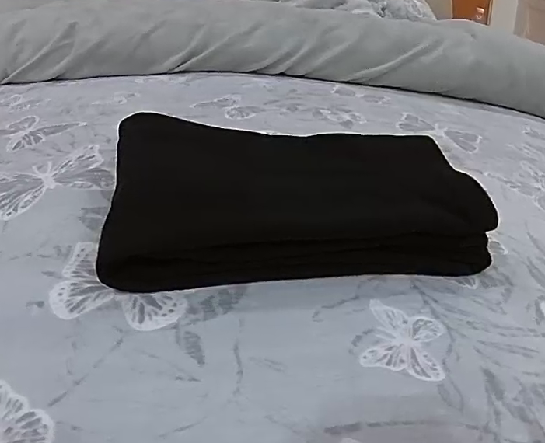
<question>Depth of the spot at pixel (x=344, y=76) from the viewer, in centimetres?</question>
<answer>approx. 90.2cm</answer>
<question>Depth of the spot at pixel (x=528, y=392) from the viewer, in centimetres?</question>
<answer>approx. 26.7cm</answer>
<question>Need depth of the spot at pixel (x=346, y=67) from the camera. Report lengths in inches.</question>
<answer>approx. 35.2in</answer>
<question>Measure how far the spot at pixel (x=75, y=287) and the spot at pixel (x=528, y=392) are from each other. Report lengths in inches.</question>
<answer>approx. 12.5in</answer>
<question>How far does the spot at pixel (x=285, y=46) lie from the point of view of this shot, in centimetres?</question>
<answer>approx. 88.2cm</answer>
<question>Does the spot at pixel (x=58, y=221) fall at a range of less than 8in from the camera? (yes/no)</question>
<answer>no</answer>
